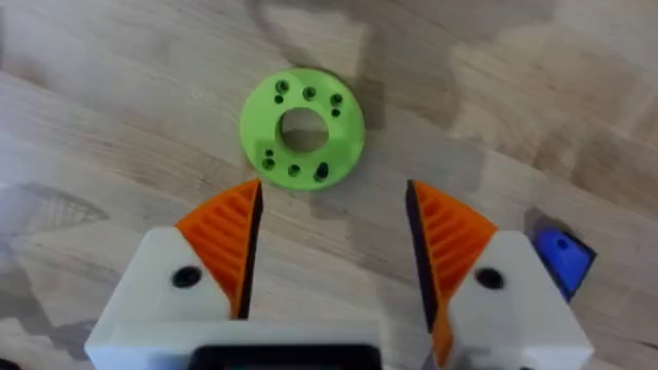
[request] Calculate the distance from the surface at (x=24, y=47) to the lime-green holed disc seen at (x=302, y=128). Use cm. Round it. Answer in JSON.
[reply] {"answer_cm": 21}
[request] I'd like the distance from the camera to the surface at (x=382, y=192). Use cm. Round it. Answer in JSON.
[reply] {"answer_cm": 30}
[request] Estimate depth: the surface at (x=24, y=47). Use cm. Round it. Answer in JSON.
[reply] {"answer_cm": 27}
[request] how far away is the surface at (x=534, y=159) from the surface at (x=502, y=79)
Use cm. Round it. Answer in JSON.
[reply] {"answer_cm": 7}
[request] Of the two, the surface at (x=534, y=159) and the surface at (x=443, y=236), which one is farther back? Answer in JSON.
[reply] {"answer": "surface at (x=534, y=159)"}
